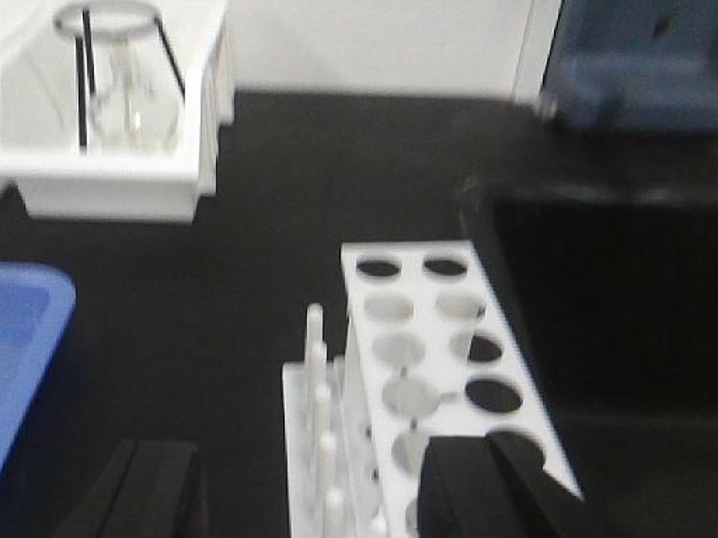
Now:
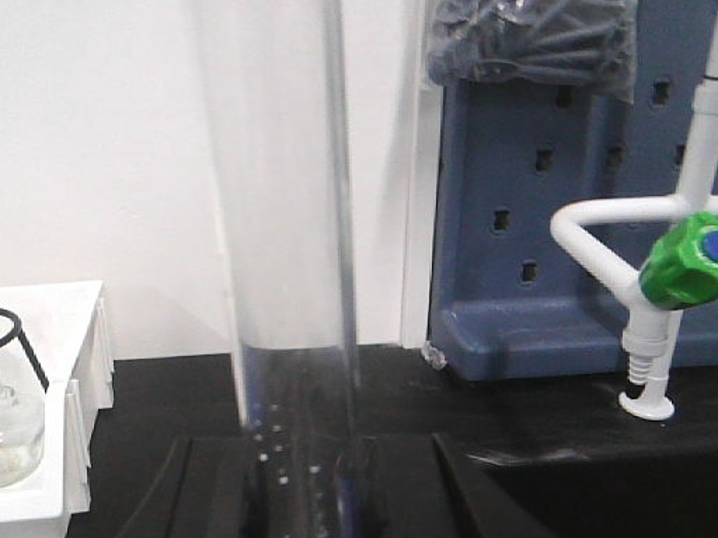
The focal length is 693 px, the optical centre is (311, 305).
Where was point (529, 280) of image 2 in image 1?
[659, 40]
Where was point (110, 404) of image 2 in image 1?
[231, 119]
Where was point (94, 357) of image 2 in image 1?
[220, 68]
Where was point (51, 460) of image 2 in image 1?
[189, 131]
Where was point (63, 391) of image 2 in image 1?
[200, 76]
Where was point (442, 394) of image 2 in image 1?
[546, 141]
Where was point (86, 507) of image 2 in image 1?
[213, 192]
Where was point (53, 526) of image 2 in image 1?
[188, 192]
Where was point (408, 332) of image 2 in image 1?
[522, 84]
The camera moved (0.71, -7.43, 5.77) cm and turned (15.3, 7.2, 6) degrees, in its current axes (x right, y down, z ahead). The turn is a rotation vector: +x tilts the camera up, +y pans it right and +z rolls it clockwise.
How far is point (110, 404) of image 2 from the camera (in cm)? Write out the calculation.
Match in image 1: (231, 119)
Lens distortion: small
With the camera's turn undone = (231, 119) rotated by (-15.3, -7.2, -6) degrees = (135, 320)
Shift in y = 320 - 404 = -84 px
Pixels from centre = 320 - 305 = 15 px
Depth = (focal length × move down - pixels from centre × move ahead) / shift = (693 × (-7.43) - 15 × 5.77) / (-84) = (-5148.99 - 86.55) / (-84) = -5235.54 / (-84) = 62.3 cm
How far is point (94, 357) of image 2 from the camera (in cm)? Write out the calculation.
Match in image 1: (220, 68)
Lens distortion: small
With the camera's turn undone = (220, 68) rotated by (-15.3, -7.2, -6) degrees = (122, 273)
Shift in y = 273 - 357 = -84 px
Pixels from centre = 273 - 305 = -32 px
Depth = (focal length × move down - pixels from centre × move ahead) / shift = (693 × (-7.43) - (-32) × 5.77) / (-84) = (-5148.99 - (-184.64)) / (-84) = -4964.35 / (-84) = 59.1 cm
